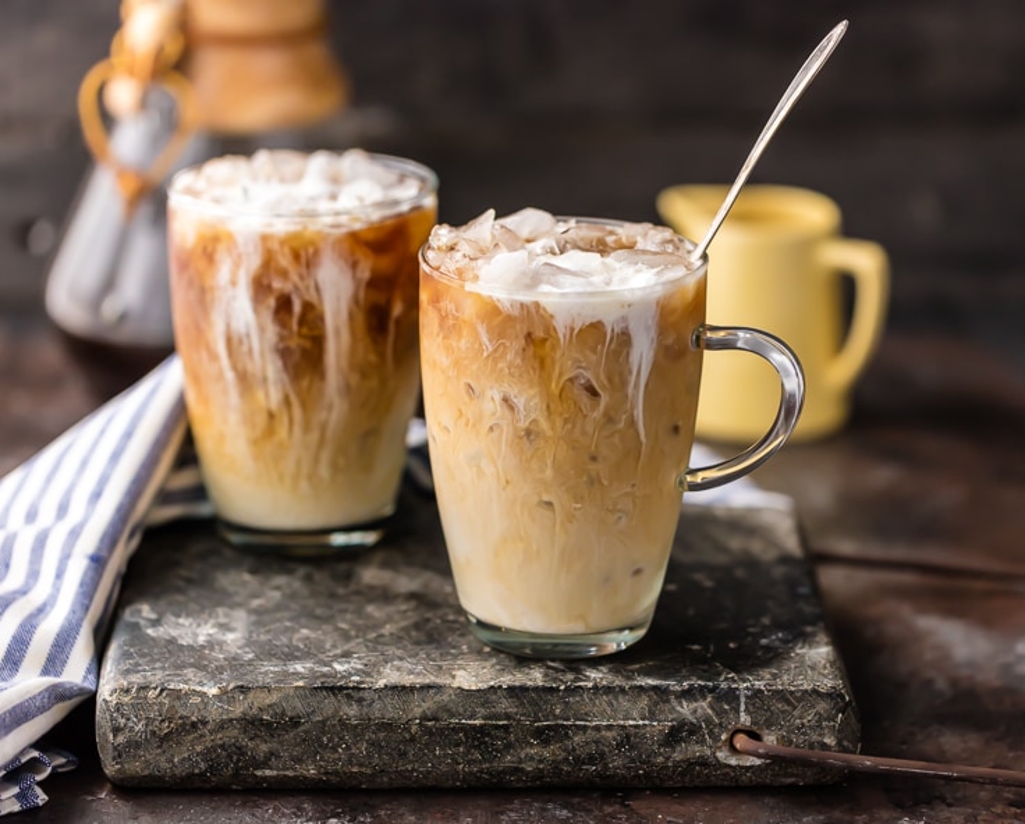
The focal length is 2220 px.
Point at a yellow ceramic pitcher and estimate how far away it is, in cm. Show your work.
Pixel: (783, 302)
Endpoints: (761, 185), (805, 439)
Size in pixels = √((805 − 761)² + (439 − 185)²) = 258 px
Real size ≈ 11.2 cm
Distance from the camera = focal length × real size ÷ size in pixels = 2220 × 11.2 ÷ 258 = 96.4 cm
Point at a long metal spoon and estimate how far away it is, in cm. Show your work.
Pixel: (772, 128)
Endpoints: (691, 259), (844, 20)
Size in pixels = √((844 − 691)² + (259 − 20)²) = 284 px
Real size ≈ 8.2 cm
Distance from the camera = focal length × real size ÷ size in pixels = 2220 × 8.2 ÷ 284 = 64.1 cm
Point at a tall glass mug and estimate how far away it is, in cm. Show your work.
Pixel: (567, 422)
Endpoints: (563, 656), (571, 222)
Size in pixels = √((571 − 563)² + (656 − 222)²) = 434 px
Real size ≈ 12.9 cm
Distance from the camera = focal length × real size ÷ size in pixels = 2220 × 12.9 ÷ 434 = 66.0 cm
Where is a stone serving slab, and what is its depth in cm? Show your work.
Pixel: (453, 695)
Endpoints: (102, 672), (837, 667)
Size in pixels = √((837 − 102)² + (672 − 667)²) = 735 px
Real size ≈ 21.8 cm
Distance from the camera = focal length × real size ÷ size in pixels = 2220 × 21.8 ÷ 735 = 65.8 cm
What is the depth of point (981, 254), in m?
1.177
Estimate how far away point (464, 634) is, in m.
0.695
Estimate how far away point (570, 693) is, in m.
0.657
